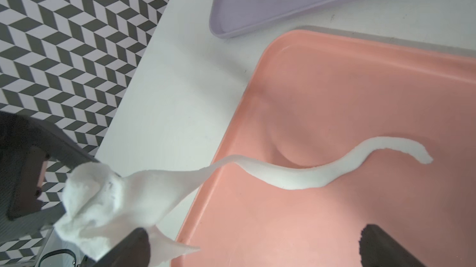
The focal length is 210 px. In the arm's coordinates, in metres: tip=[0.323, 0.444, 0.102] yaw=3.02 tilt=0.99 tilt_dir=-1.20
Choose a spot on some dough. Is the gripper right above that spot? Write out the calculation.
Dough: pixel (301, 176)
Where the gripper would land: (304, 218)
Offset right in the picture ≈ 0.002 m
Offset up in the picture ≈ 0.027 m
Picture right, in the arm's axes = (cos(yaw), sin(yaw)) = (cos(3.02), sin(3.02)) = (-0.993, 0.121)
Picture up, in the arm's axes = (-sin(yaw), cos(yaw)) = (-0.121, -0.993)
Move = offset right · picture right + offset up · picture up = 0.002 · (-0.993, 0.121) + 0.027 · (-0.121, -0.993) = (-0.005, -0.027) m
New position = tip + move = (0.323, 0.444) + (-0.005, -0.027) = (0.318, 0.417) m
Length of the move = √((-0.005)² + (-0.027)²) = 0.027 m
Lined up (within 0.02 m)? 0.027 ≥ 0.02, so no
